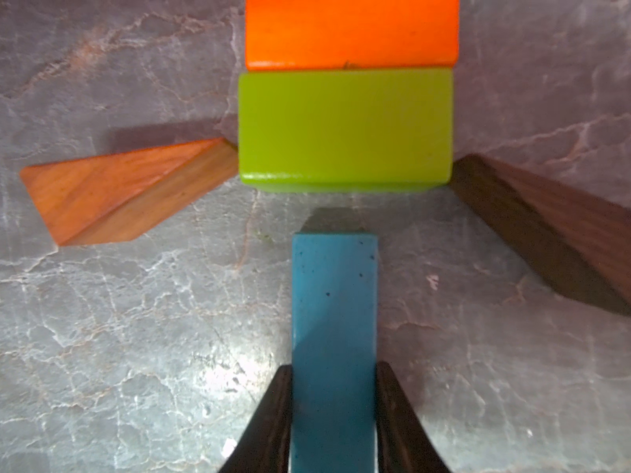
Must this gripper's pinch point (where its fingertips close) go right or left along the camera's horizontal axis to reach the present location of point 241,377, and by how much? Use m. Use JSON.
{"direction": "left", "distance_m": 0.035}

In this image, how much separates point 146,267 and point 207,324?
33 millimetres

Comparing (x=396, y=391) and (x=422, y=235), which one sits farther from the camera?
(x=422, y=235)

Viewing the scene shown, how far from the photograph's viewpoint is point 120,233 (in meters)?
0.100

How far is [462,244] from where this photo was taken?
0.100 meters

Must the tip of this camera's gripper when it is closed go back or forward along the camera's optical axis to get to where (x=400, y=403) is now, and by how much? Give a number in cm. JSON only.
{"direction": "back", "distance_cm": 1.9}

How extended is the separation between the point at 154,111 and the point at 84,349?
9.7 cm

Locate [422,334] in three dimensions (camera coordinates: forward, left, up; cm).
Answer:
(10.3, -4.2, -3.6)

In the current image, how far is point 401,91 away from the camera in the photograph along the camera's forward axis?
7.2 cm

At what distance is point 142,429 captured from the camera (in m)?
0.116

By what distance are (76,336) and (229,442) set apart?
0.076 meters

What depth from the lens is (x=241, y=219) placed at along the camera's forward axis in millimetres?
108

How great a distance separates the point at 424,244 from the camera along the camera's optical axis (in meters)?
0.101

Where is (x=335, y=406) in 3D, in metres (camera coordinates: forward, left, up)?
(0.091, -0.007, -0.054)

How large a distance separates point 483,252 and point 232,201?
10.0 centimetres

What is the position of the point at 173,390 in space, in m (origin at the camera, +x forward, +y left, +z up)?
(0.114, 0.058, -0.059)

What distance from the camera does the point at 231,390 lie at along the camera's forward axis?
0.366ft

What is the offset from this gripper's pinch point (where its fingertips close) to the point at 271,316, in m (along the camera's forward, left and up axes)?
(0.013, 0.023, 0.019)

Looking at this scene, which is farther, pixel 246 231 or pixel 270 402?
pixel 246 231

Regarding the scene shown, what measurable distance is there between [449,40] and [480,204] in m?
0.049

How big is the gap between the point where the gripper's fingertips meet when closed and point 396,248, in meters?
0.052

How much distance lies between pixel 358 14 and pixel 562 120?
0.282ft

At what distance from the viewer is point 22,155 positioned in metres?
0.117

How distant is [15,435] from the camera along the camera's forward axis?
12.2 centimetres

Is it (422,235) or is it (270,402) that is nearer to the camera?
(270,402)
